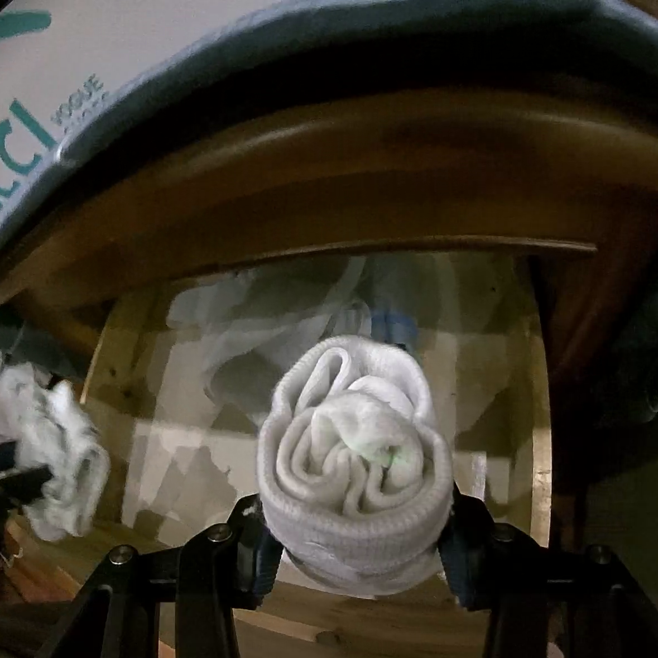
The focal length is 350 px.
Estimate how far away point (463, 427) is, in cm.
22.6
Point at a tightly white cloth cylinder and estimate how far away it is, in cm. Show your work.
Position in the image: (356, 479)
Endpoints: (257, 465), (451, 465)
Size in pixels = 451 - 257 = 194 px
Physical size ~ 5.0 cm
Depth = focal length * physical size / size in pixels = 350 * 5.0 / 194 = 9.0 cm
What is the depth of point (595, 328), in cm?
14.6
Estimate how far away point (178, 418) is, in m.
0.28
